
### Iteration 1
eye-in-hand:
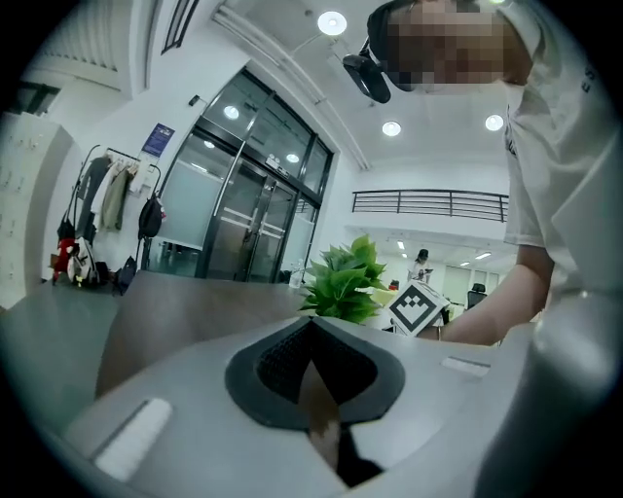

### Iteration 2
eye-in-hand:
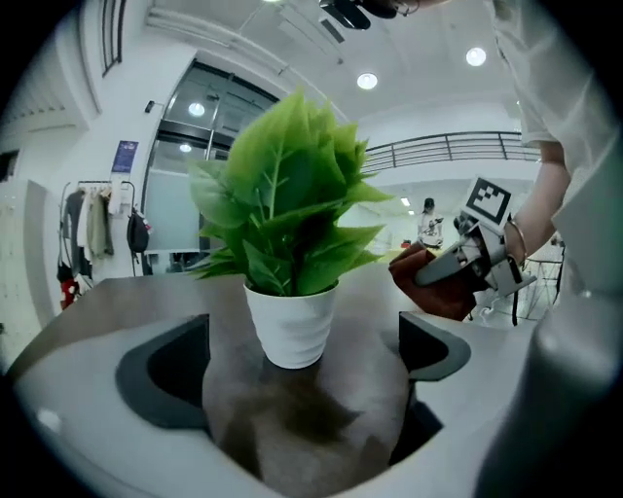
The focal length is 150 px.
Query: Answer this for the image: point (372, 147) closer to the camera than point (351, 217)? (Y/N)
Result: Y
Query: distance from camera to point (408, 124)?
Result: Looks like 9.6 ft.
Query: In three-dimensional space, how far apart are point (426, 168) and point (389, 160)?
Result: Estimated: 3.4 ft.
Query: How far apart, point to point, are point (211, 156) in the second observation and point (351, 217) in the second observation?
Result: Just about 13.8 ft.
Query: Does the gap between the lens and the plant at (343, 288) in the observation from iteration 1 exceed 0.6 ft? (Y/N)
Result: Y
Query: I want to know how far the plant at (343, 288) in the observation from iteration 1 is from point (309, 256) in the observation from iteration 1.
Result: Around 12.1 ft.
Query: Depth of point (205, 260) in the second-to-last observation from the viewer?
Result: Roughly 7.0 ft.
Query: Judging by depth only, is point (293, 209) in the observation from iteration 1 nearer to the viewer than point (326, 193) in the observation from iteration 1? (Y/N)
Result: Y
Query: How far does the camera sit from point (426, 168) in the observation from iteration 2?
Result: Roughly 9.2 ft from the viewpoint.
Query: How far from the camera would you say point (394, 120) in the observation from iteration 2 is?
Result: About 10.4 ft from the camera.
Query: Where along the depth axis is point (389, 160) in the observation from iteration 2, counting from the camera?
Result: I'd estimate 11.2 ft.
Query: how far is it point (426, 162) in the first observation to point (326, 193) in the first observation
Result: It comes to 11.3 ft.
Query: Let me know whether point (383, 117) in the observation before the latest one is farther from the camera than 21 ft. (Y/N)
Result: N
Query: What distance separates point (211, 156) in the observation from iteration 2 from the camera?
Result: About 6.5 ft.
